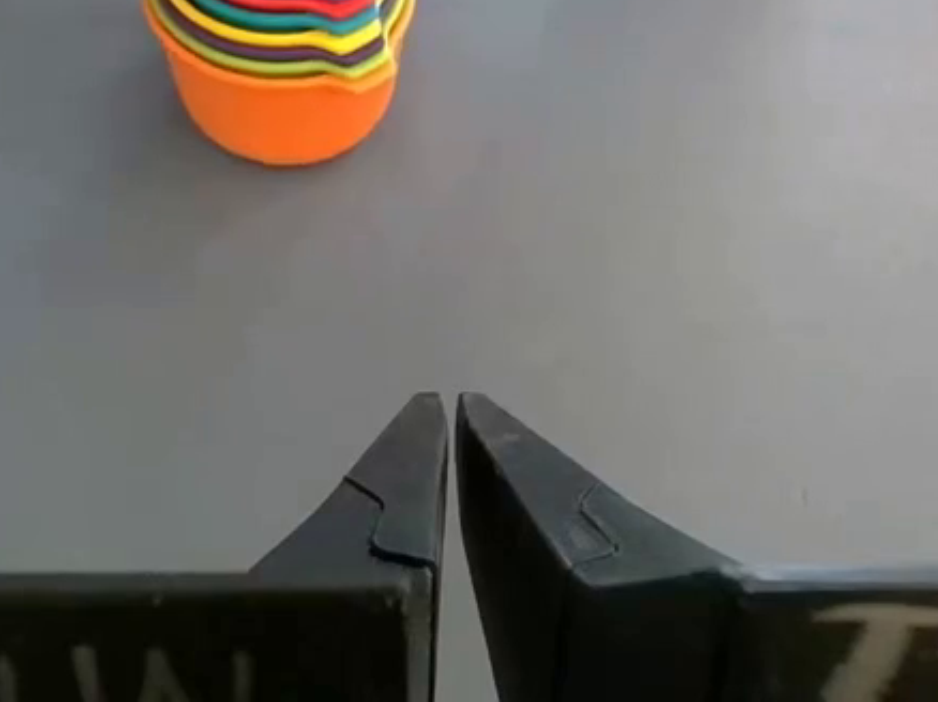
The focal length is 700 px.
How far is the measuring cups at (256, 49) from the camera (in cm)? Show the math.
Real span ≈ 7.3 cm
Edge pixels: (161, 49), (401, 49)
Span in pixels = 401 - 161 = 240 px
Depth = focal length * real span / span in pixels = 700 * 7.3 / 240 = 21.3 cm
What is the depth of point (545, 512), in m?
0.070
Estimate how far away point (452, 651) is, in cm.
19.3
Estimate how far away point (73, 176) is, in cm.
24.4
